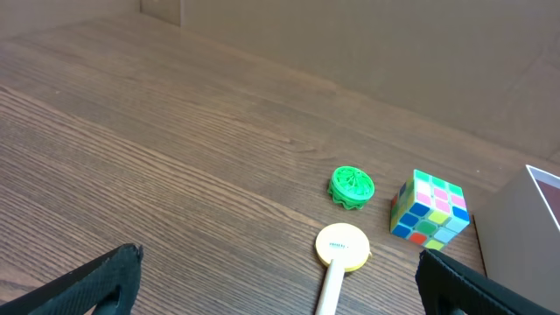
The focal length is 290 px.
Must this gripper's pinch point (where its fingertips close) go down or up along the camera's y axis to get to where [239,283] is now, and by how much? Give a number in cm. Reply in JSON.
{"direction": "down", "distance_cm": 7.2}

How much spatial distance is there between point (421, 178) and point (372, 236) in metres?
0.084

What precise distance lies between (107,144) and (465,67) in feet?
1.904

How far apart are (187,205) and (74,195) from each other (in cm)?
10.3

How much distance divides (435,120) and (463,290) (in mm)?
577

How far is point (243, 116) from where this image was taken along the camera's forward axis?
0.427 m

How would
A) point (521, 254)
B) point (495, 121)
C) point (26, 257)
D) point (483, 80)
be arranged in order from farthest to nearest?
point (495, 121), point (483, 80), point (521, 254), point (26, 257)

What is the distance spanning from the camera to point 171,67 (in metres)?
0.489

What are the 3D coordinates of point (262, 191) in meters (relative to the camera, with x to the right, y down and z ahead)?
(-0.021, 0.037, 0.323)

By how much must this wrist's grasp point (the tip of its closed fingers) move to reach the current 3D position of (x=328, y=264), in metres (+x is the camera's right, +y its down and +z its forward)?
(0.044, 0.064, 0.165)

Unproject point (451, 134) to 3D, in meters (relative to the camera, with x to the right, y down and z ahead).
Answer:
(0.326, -0.046, 0.542)

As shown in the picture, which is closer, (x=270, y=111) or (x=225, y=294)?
(x=225, y=294)

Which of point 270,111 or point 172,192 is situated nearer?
point 172,192

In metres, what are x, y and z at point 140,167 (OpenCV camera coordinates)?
(-0.153, 0.010, 0.308)

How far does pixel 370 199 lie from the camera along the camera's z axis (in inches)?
13.90

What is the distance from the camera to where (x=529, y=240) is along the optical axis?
26.5 centimetres

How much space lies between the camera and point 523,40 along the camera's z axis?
0.459 meters

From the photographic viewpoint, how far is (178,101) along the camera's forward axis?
419 millimetres

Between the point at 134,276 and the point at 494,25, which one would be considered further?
the point at 494,25

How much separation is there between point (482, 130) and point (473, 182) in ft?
0.613

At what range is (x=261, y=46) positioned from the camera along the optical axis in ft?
1.981

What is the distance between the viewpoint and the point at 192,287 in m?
0.228

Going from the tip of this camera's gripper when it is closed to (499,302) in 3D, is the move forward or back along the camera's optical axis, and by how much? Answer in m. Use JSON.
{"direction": "back", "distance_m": 0.033}

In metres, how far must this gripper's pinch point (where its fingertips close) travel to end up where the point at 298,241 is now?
0.196

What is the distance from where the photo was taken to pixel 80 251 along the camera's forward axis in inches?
9.00

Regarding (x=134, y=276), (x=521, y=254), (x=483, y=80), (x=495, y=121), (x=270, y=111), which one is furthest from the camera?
(x=495, y=121)

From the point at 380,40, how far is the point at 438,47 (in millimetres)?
102
